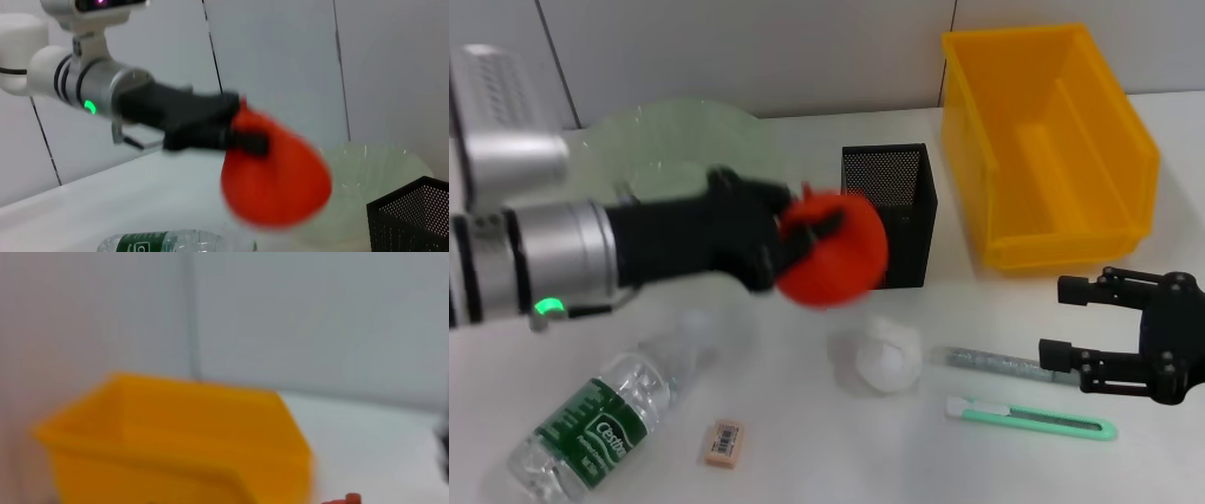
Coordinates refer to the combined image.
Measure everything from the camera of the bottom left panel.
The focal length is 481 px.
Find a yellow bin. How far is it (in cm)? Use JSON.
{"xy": [177, 444], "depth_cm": 50.5}
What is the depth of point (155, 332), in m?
0.709
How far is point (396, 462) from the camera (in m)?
0.560
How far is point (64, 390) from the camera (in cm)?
52.8
